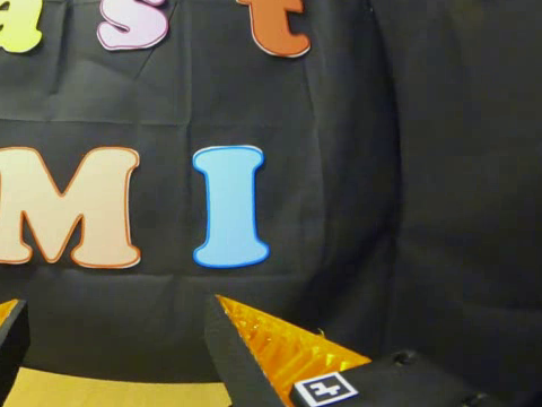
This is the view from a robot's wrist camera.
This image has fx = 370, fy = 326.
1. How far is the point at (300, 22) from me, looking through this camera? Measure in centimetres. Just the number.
91.1
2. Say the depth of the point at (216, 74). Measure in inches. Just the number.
32.1
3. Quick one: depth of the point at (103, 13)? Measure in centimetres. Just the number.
77.8
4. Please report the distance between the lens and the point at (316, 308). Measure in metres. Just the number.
0.812
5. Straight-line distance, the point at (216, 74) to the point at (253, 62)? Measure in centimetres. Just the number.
10.2
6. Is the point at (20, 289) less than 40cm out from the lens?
no
